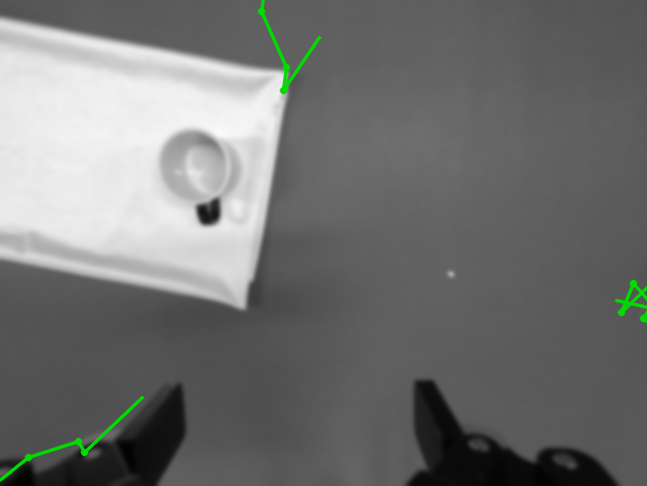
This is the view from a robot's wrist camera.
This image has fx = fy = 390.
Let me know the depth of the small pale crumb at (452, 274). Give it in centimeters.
approximately 59.0 cm

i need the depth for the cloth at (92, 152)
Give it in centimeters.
approximately 57.6 cm

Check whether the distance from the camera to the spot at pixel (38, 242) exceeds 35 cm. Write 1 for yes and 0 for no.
1

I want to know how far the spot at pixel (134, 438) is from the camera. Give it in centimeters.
approximately 11.3 cm

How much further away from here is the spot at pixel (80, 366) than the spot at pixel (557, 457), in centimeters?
approximately 52.7 cm

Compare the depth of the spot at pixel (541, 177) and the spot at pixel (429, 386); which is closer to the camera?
the spot at pixel (429, 386)

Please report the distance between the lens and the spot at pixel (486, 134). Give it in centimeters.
approximately 56.0 cm

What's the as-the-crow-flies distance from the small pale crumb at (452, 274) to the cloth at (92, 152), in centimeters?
approximately 56.7 cm

